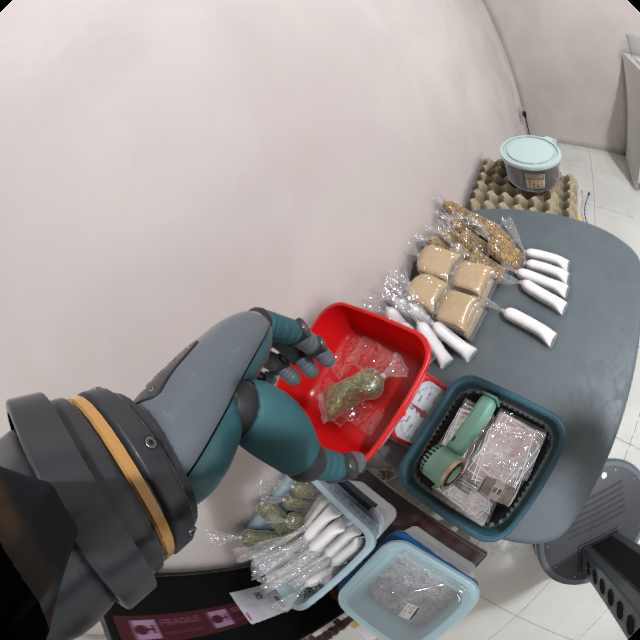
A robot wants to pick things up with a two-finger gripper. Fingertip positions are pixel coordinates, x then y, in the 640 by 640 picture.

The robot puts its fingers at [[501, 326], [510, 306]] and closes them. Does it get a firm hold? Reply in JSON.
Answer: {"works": false, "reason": "off_balance"}

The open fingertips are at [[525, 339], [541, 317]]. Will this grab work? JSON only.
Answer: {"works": true}

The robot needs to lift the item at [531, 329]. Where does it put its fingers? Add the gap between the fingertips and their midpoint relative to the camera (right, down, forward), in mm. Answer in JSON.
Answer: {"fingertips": [[519, 333], [528, 313]], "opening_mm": 50, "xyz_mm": [412, 7, 430]}

